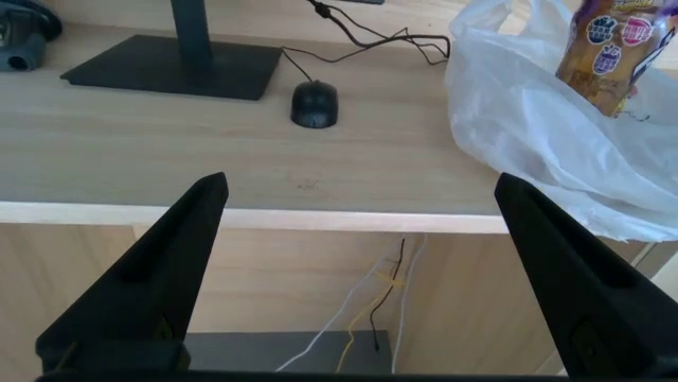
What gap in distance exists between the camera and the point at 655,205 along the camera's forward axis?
23.6cm

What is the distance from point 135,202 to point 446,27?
0.638 meters

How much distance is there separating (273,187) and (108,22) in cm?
57.0

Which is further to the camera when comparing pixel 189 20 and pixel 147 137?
pixel 189 20

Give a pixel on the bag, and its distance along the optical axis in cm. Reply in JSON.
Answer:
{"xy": [540, 117], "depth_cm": 26.2}

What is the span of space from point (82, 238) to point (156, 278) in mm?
729

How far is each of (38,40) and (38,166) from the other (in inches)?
11.09

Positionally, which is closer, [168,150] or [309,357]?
[168,150]

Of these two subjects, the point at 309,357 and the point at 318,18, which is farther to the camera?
the point at 309,357

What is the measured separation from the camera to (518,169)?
276 mm

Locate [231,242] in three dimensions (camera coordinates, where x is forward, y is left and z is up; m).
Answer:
(0.896, 0.271, -0.110)

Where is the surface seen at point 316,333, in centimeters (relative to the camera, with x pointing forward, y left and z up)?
(112.6, 6.8, -43.1)

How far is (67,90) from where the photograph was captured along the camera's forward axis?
0.398 metres

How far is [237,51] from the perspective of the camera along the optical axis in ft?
1.688

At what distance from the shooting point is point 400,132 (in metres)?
0.383

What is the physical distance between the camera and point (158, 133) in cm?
33.8

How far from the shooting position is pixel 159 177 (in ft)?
0.927

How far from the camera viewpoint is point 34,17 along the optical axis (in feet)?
1.571
